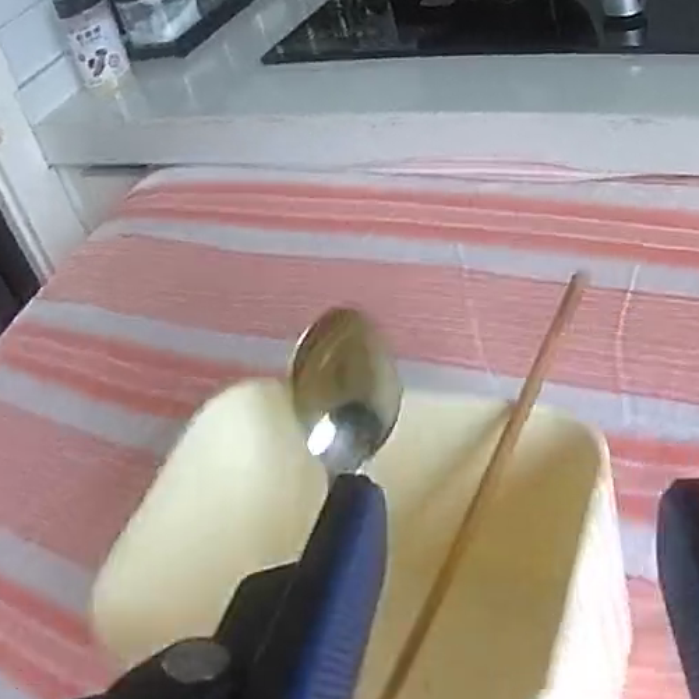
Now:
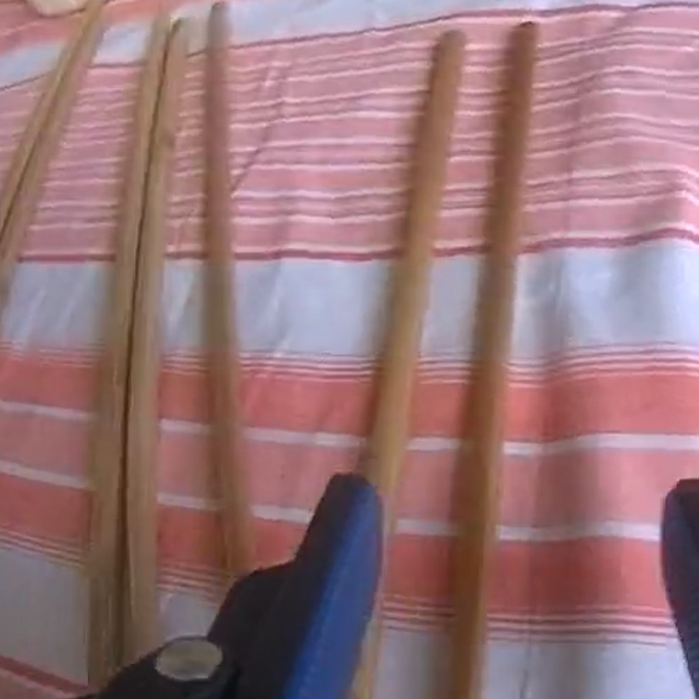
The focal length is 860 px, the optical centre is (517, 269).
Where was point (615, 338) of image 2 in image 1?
out of view
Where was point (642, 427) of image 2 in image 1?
out of view
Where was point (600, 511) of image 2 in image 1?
out of view
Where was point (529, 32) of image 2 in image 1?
out of view
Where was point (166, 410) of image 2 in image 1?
out of view
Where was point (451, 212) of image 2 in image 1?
out of view
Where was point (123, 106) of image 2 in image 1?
out of view
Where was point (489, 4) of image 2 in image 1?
out of view
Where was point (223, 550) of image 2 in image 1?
out of view
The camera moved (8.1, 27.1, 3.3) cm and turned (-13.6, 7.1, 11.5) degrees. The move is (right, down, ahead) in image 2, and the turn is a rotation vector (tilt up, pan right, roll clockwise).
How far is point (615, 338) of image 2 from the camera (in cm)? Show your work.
Same point in image 1: out of view, so can't triangulate
Depth by eye ≈ 17.2 cm
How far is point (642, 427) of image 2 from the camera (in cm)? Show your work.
Same point in image 1: out of view, so can't triangulate
Depth by eye ≈ 15.9 cm
